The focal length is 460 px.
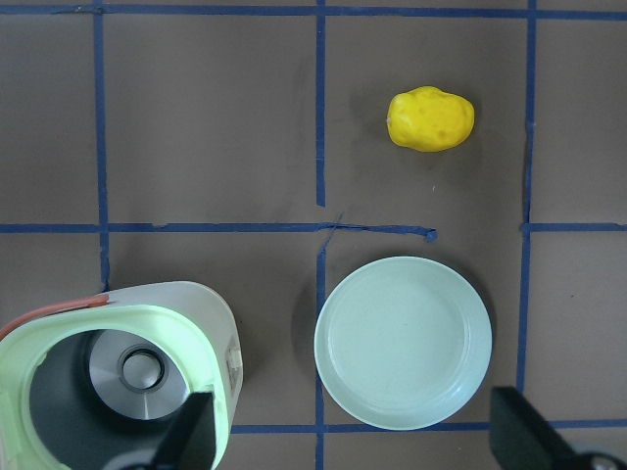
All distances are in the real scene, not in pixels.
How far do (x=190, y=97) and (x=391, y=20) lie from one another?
23.9 centimetres

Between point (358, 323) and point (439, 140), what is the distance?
220 millimetres

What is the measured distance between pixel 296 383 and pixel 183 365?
0.211 m

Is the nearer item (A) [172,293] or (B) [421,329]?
(A) [172,293]

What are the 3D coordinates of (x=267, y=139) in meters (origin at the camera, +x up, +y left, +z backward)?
(0.108, 0.054, -0.513)

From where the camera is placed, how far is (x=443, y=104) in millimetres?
459

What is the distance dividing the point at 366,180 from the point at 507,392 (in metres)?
0.395

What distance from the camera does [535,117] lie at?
51.7 cm

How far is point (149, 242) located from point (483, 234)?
1.258 feet

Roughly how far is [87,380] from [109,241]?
5.96 inches

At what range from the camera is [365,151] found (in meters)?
0.516

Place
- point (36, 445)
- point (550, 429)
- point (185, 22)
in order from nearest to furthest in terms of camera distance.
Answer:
point (550, 429)
point (36, 445)
point (185, 22)

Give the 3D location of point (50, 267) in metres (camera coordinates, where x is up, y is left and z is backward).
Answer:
(-0.038, 0.303, -0.520)

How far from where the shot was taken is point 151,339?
13.71 inches

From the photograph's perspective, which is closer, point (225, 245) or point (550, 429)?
point (550, 429)

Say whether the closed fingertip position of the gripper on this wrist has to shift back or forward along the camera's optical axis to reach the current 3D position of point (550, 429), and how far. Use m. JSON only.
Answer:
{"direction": "back", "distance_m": 0.042}

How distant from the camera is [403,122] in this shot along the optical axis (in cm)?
46.5

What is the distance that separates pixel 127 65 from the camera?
0.502m

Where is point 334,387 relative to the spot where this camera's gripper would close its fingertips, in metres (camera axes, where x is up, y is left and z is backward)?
(-0.115, -0.010, -0.358)

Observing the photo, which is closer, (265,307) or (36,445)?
(36,445)

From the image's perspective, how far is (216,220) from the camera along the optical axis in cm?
51.9

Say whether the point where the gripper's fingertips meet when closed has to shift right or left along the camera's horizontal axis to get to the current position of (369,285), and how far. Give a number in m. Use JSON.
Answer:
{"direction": "right", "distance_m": 0.050}

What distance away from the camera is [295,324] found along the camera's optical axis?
0.532 metres

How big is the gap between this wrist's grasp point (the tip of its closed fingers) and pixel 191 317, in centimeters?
24.2

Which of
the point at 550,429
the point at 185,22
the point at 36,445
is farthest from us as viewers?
the point at 185,22

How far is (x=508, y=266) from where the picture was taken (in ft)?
1.743

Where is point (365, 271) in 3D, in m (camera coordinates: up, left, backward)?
(-0.041, -0.057, -0.512)
